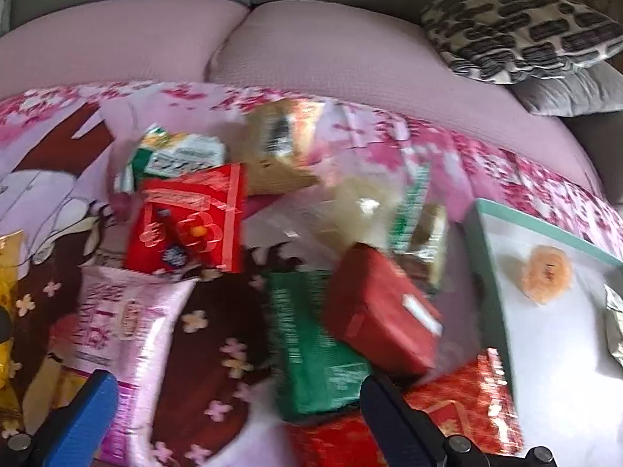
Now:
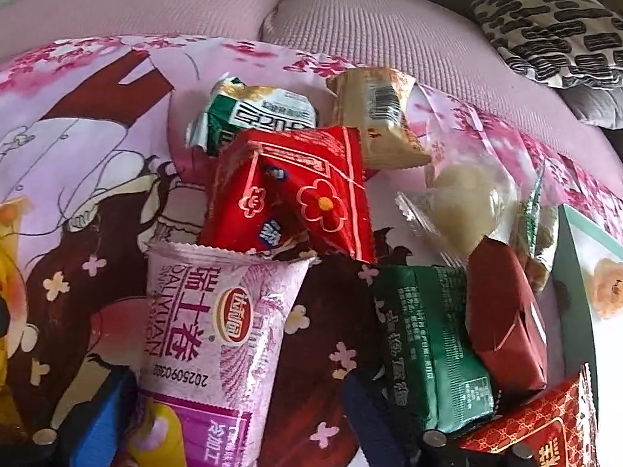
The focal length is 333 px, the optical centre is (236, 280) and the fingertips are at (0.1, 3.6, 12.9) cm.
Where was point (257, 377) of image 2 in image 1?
[143, 361]
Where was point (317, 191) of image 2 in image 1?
[194, 222]
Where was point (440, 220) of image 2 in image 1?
[318, 230]
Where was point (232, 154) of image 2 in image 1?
[137, 200]
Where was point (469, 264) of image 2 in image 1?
[339, 266]
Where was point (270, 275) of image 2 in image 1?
[159, 291]
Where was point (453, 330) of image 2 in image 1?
[325, 323]
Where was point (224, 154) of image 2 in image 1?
[135, 199]
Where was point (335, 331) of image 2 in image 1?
[228, 329]
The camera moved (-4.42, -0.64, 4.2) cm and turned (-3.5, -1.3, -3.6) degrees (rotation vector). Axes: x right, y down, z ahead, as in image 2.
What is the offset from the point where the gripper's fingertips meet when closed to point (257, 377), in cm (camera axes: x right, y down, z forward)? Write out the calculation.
Same point in image 1: (143, 361)
Lens distortion: small
Corrected for the turn = (143, 361) rotated by (3.5, 1.3, 3.6) degrees = (148, 334)
Shift in x = 148 - 257 = -109 px
Pixels from centre = 148 - 236 = -88 px
Depth = (focal length * move right - pixels from centre * move ahead) / shift = (333 * (-4.42) - (-88) * 4.2) / (-109) = (-1471.86 - (-369.6)) / (-109) = -1102.26 / (-109) = 10.1 cm
Right of the camera = (x - centre x) * depth / focal length = (257 - 236) * 10.1 / 333 = 0.6 cm
Down from the camera = (y - centre y) * depth / focal length = (377 - 280) * 10.1 / 333 = 2.9 cm
Offset = (right, down, depth) - fingertips = (0.6, 2.9, 10.1) - (0.1, 3.6, 12.9) = (0.5, -0.7, -2.8) cm
Would the fingertips close on that exact spot? maybe
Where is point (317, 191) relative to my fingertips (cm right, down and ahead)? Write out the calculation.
Same point in image 1: (194, 222)
Lens distortion: small
Corrected for the turn = (194, 222) rotated by (3.5, 1.3, 3.6) degrees = (206, 199)
Shift in x = 206 - 317 = -111 px
Pixels from centre = 206 - 236 = -30 px
Depth = (focal length * move right - pixels from centre * move ahead) / shift = (333 * (-4.42) - (-30) * 4.2) / (-111) = (-1471.86 - (-126)) / (-111) = -1345.86 / (-111) = 12.1 cm
Right of the camera ~ 3.1 cm
Down from the camera ~ -3.4 cm
Offset = (right, down, depth) - fingertips = (3.1, -3.4, 12.1) - (0.1, 3.6, 12.9) = (3.0, -7.0, -0.8) cm
Would the fingertips close on that exact spot? no
